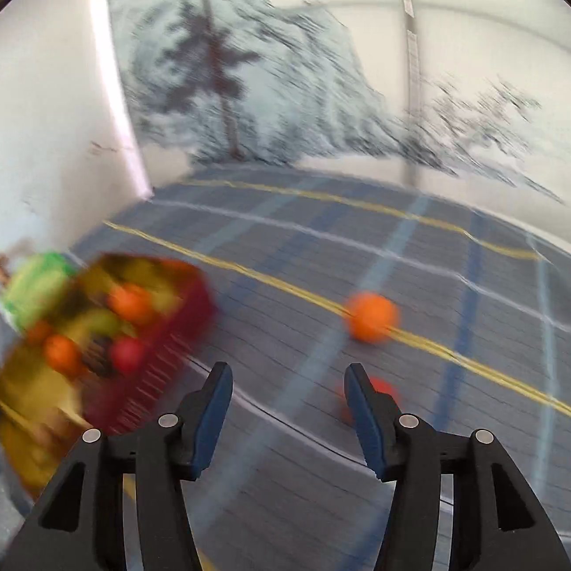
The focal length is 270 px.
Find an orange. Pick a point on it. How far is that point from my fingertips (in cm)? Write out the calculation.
Where the fingertips would meet: pixel (288, 371), depth ≈ 12.9 cm
Orange: pixel (372, 316), depth ≈ 19.1 cm
Forward = object depth - fingertip depth = 19.1 - 12.9 = 6.2 cm
Right of the fingertips ≈ 6.2 cm
Down from the fingertips ≈ -2.3 cm
Distance = √(forward² + right² + down²) = √(6.2² + 6.2² + (-2.3)²) = 9.1 cm
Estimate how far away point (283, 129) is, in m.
0.599
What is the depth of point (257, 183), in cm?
50.5
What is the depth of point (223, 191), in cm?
49.9
